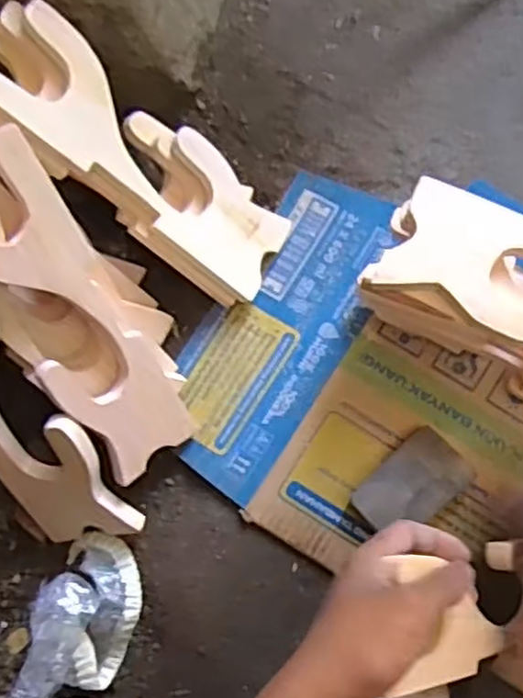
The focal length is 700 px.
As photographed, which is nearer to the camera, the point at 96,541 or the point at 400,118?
the point at 96,541

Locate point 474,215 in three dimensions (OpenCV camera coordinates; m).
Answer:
(0.135, -0.079, 0.454)

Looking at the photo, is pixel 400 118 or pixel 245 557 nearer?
pixel 245 557

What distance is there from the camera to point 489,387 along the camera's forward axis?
0.52m

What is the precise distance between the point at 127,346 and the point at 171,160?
142mm

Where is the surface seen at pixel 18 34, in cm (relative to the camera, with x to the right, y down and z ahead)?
(-14.7, -18.6, 49.8)

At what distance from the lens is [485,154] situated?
1.857ft

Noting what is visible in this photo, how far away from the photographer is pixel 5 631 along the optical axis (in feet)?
1.70

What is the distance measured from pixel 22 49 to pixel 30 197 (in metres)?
0.11

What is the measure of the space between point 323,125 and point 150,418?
0.894 ft

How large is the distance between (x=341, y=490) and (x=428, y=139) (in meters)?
0.28

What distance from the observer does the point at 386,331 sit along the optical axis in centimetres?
53.7

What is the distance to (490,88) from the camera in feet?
1.90

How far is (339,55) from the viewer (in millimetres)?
611

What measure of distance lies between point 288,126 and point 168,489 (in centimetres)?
30.3

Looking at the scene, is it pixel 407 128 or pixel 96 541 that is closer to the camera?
pixel 96 541

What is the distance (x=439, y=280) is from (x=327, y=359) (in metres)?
0.12

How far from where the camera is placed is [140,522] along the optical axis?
514 mm

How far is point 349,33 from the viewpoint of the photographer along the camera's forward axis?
0.62m

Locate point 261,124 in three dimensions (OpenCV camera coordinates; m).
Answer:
(0.004, -0.170, 0.606)

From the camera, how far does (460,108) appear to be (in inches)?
22.86
